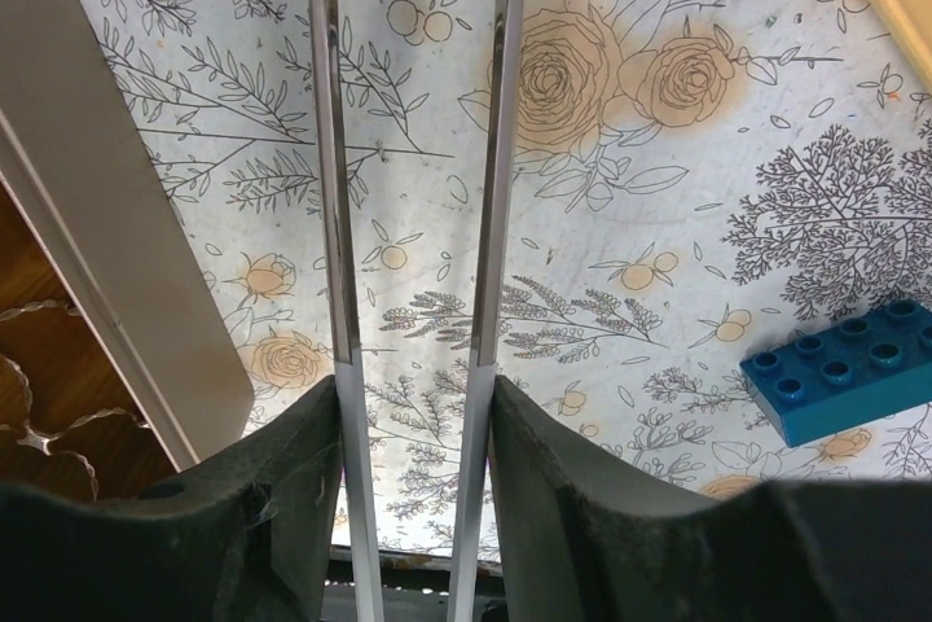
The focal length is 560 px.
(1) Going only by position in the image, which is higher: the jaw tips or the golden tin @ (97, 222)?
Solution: the golden tin @ (97, 222)
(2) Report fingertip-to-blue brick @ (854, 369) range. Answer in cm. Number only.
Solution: 16.5
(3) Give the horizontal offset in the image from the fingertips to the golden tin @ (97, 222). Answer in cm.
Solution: left by 8.8
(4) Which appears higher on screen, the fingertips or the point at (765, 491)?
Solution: the fingertips
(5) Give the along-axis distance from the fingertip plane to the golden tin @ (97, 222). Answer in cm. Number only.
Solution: 3.7
